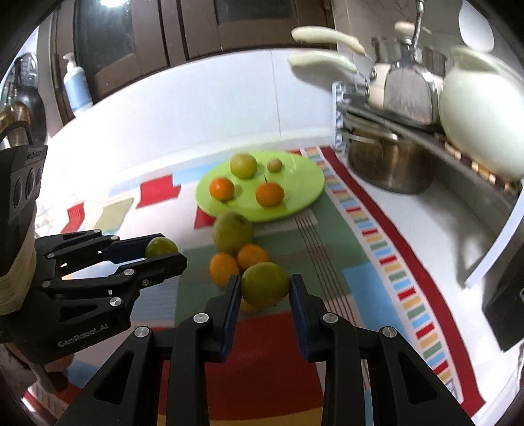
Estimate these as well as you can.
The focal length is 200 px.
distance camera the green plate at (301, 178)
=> Around 34.2 cm.
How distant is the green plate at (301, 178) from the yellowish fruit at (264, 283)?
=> Around 26.9 cm.
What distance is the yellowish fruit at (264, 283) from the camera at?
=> Around 10.6 cm.
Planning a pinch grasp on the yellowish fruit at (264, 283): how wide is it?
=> Around 2.8 cm.
